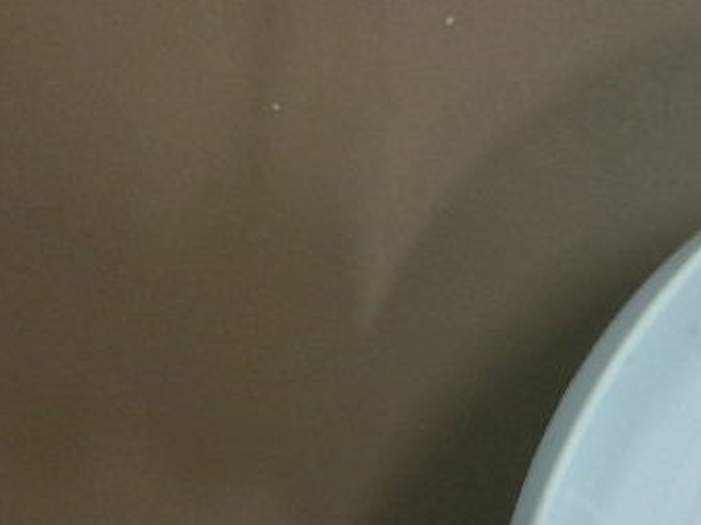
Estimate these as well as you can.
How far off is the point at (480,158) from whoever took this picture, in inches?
About 6.4 inches.
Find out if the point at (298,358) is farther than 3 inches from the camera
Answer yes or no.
Yes.
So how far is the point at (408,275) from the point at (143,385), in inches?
About 1.8 inches.
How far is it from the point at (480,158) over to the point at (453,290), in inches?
About 0.9 inches.
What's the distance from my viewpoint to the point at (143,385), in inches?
About 6.0 inches.
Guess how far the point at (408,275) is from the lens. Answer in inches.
About 6.4 inches.
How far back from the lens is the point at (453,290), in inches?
About 6.5 inches.
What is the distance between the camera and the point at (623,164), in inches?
About 6.7 inches.
